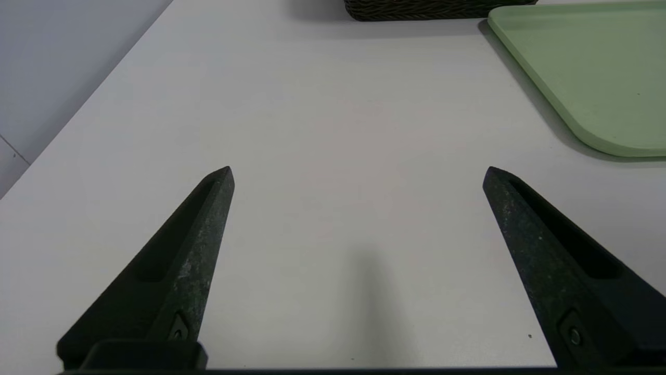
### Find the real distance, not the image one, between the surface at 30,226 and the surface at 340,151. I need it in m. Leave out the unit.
0.221

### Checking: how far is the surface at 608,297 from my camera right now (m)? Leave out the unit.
0.068

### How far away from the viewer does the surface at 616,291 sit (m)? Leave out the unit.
0.069

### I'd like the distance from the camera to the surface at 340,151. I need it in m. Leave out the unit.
0.261

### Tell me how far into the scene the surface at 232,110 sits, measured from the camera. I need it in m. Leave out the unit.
0.304

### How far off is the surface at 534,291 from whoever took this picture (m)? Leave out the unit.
0.090

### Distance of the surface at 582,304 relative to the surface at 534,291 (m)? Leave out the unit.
0.019

